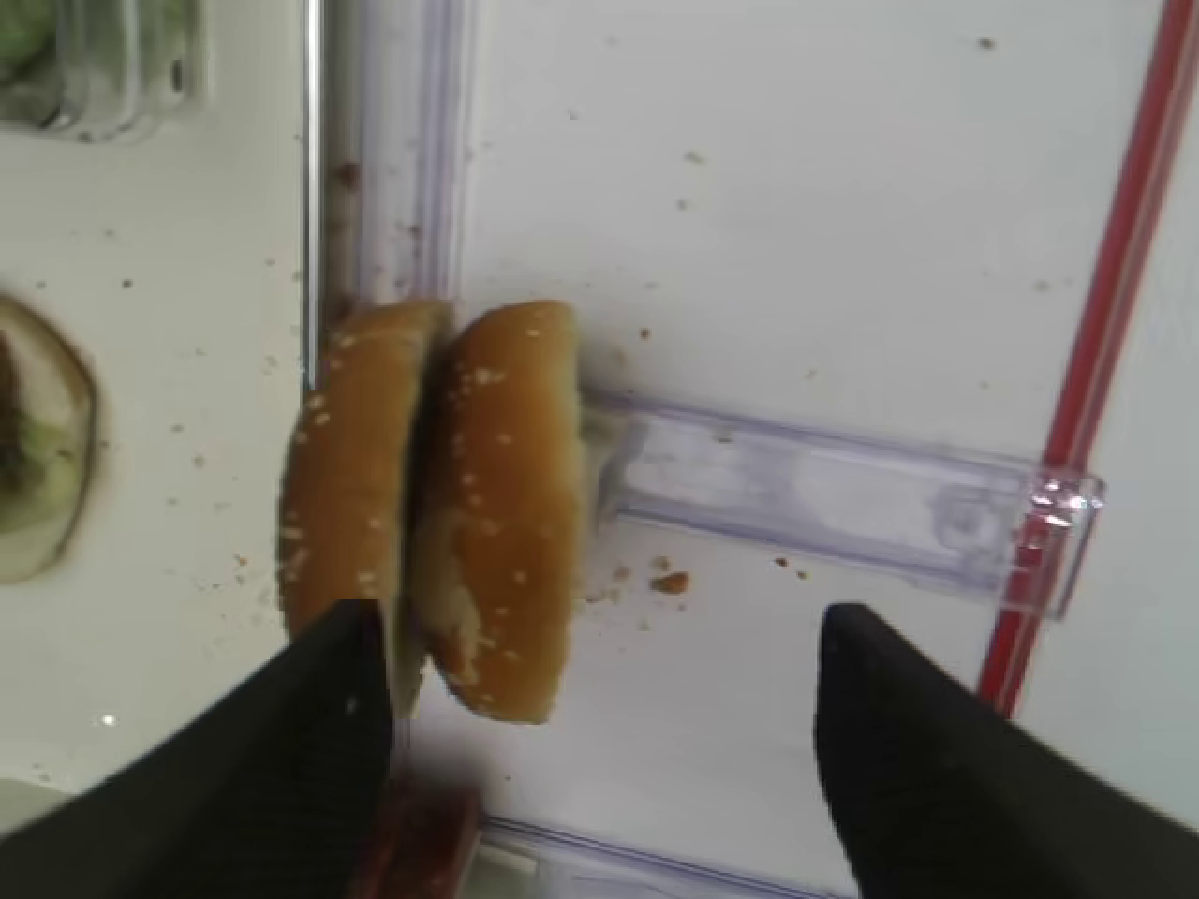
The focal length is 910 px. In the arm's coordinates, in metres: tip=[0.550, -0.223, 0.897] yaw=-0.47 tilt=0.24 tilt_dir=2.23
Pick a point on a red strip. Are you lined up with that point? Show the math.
Red strip: pixel (1151, 150)
Going straight down, the gripper lands at: (705, 421)
Offset right in the picture ≈ 0.095 m
Offset up in the picture ≈ 0.067 m
Picture right, in the arm's axes = (cos(yaw), sin(yaw)) = (cos(-0.47), sin(-0.47)) = (0.892, -0.453)
Picture up, in the arm's axes = (-sin(yaw), cos(yaw)) = (0.453, 0.892)
Move = offset right · picture right + offset up · picture up = 0.095 · (0.892, -0.453) + 0.067 · (0.453, 0.892) = (0.115, 0.017) m
Goal = tip + move = (0.550, -0.223) + (0.115, 0.017) = (0.665, -0.206) m
Distance to move = √(0.115² + 0.017²) = 0.116 m
Lined up (within 0.02 m)? 0.116 ≥ 0.02, so no
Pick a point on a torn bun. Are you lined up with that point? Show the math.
Torn bun: pixel (497, 542)
Going straight down, the gripper lands at: (705, 421)
Offset right in the picture ≈ -0.029 m
Offset up in the picture ≈ -0.001 m
Picture right, in the arm's axes = (cos(yaw), sin(yaw)) = (cos(-0.47), sin(-0.47)) = (0.892, -0.453)
Picture up, in the arm's axes = (-sin(yaw), cos(yaw)) = (0.453, 0.892)
Move = offset right · picture right + offset up · picture up = -0.029 · (0.892, -0.453) + (-0.001) · (0.453, 0.892) = (-0.026, 0.012) m
Goal = tip + move = (0.550, -0.223) + (-0.026, 0.012) = (0.524, -0.211) m
Distance to move = √((-0.026)² + 0.012²) = 0.029 m
Lined up (within 0.02 m)? 0.029 ≥ 0.02, so no
